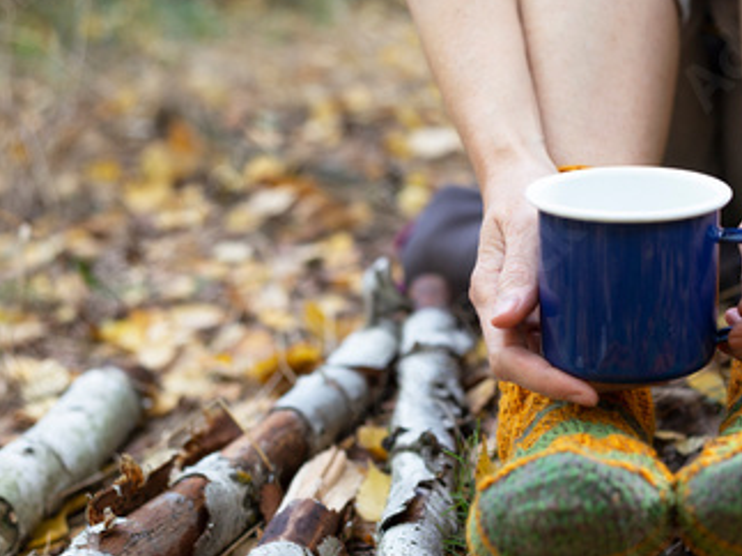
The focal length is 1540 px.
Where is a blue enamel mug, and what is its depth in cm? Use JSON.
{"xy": [632, 272], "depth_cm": 68.3}
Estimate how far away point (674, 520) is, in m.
0.66
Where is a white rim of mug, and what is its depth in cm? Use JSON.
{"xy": [630, 214], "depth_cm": 66.9}
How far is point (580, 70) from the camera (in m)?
0.83
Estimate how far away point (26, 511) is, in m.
0.87
